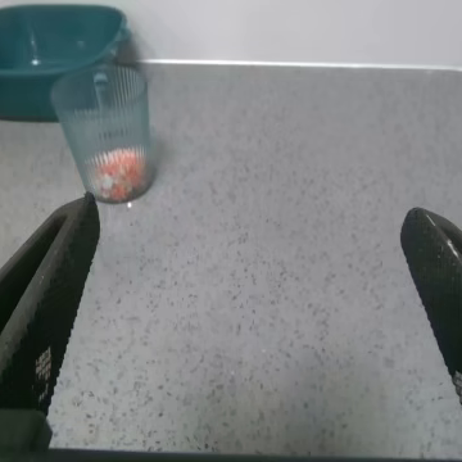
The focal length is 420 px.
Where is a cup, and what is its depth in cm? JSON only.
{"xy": [104, 132], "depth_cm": 35.2}
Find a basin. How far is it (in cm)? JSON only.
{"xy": [32, 58], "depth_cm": 60.2}
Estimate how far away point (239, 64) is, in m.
0.64
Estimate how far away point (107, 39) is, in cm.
57.7
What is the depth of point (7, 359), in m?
0.07
